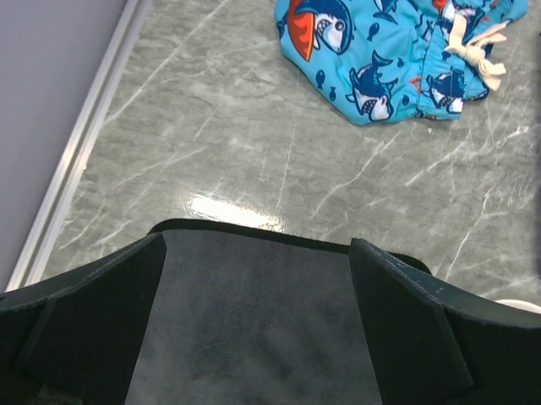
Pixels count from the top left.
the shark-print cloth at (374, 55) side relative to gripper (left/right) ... Right
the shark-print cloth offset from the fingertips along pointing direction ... 241mm
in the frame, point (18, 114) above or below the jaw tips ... Above
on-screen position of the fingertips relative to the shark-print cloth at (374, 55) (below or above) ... Below
